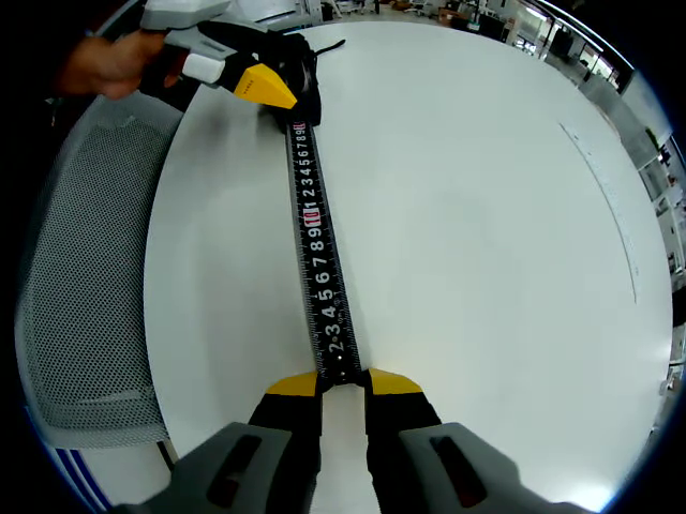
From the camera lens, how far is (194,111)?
0.222m

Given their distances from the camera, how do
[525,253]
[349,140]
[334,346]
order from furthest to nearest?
[349,140] > [525,253] > [334,346]

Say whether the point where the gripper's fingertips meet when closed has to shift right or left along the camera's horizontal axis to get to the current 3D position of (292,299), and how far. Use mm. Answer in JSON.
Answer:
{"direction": "left", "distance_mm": 39}

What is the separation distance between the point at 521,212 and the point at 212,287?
0.255 metres

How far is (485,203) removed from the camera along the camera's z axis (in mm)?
150

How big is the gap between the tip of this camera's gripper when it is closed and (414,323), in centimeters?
4.6

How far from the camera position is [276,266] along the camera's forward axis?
148 millimetres

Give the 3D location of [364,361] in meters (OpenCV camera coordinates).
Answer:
(0.011, 0.058, 0.129)

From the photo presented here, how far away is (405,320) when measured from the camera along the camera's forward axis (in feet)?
0.437

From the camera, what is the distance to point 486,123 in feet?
0.576

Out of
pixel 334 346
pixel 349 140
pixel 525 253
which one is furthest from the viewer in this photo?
pixel 349 140

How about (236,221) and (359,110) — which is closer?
(236,221)

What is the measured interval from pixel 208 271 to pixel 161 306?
0.209 feet

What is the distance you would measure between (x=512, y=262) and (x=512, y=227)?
30 mm

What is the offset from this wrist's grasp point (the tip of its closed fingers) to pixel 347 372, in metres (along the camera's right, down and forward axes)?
(-0.003, -0.004, -0.013)

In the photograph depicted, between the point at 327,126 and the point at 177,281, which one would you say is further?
the point at 327,126

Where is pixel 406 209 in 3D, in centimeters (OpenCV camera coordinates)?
(4.2, -3.9, 15.2)

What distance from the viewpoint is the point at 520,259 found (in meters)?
0.137

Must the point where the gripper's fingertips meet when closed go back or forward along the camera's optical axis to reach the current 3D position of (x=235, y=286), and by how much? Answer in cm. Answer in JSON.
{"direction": "forward", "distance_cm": 2.1}

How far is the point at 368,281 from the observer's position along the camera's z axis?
0.463 feet

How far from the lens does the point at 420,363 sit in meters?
0.126

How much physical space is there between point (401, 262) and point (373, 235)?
0.026m

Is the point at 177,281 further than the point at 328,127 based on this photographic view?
No

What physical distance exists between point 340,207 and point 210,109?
0.259m

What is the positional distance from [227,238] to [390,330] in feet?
0.442

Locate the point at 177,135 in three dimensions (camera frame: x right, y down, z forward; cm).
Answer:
(-23.4, -18.0, 20.9)

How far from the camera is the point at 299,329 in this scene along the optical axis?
5.35 inches
